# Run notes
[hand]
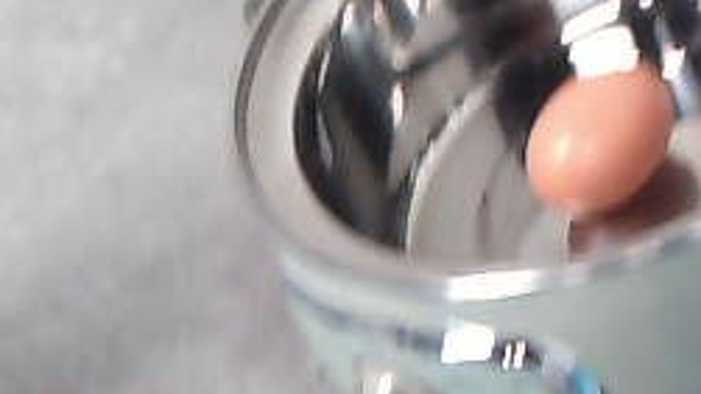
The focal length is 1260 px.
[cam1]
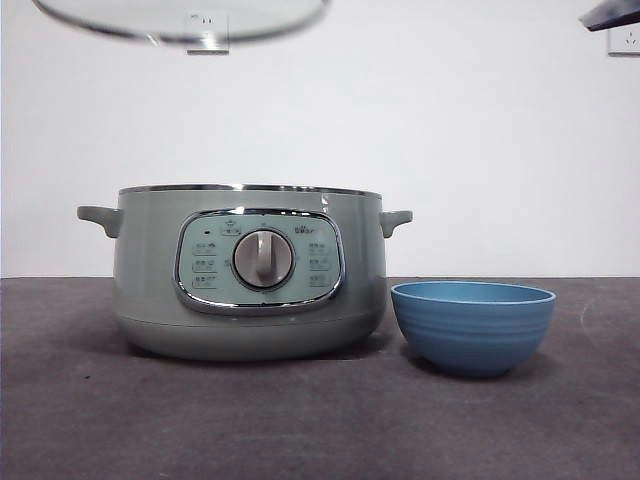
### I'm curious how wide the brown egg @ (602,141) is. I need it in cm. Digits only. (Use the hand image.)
5.8

